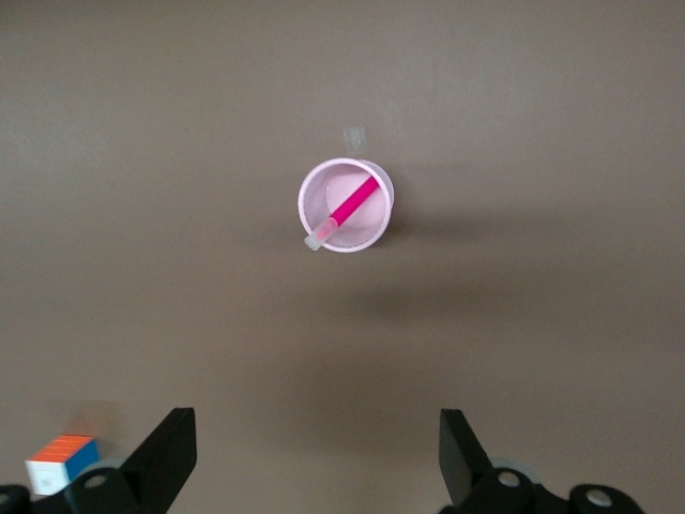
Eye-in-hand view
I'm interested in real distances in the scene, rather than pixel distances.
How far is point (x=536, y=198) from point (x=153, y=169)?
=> 0.461 m
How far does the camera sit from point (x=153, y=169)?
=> 0.524 m
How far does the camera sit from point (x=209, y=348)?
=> 0.588 m
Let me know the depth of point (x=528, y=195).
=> 0.452 m
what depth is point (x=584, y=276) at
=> 0.466 m
